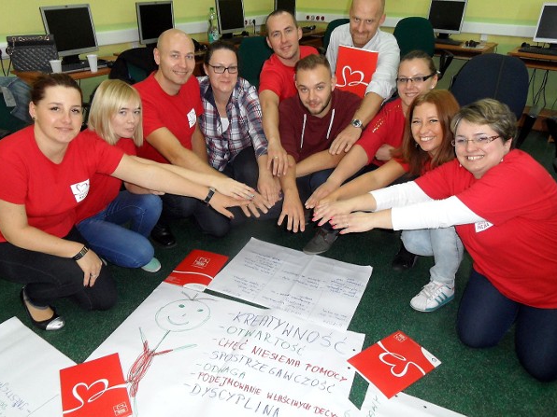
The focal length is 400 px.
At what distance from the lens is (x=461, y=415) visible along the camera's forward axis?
1.34 metres

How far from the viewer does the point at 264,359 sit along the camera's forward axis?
1.45 metres

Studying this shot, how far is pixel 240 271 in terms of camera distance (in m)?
1.96

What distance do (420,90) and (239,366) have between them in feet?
5.11

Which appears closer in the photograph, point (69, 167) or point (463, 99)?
point (69, 167)

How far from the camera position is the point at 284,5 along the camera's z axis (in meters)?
5.63

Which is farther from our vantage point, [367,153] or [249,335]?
[367,153]

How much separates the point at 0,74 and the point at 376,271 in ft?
11.4

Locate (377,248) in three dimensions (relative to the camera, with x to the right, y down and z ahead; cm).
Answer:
(56, 23, 228)

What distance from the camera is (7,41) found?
3.05 m

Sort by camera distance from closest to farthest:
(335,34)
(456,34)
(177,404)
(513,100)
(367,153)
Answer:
(177,404) → (367,153) → (513,100) → (335,34) → (456,34)

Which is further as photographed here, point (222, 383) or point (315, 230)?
point (315, 230)

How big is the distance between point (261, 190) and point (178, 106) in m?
0.64

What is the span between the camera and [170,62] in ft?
6.78

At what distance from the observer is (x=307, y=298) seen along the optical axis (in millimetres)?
1780

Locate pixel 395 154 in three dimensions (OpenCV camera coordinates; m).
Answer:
(0.58, -0.27, 1.97)

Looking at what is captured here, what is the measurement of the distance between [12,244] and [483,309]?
189cm

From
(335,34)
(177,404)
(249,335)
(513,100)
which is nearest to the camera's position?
(177,404)

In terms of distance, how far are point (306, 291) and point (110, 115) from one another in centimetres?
120

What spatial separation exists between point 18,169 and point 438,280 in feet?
5.89

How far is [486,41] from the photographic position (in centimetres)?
484

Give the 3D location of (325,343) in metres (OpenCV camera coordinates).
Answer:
(0.18, 0.52, 1.54)

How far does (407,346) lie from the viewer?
1.60m
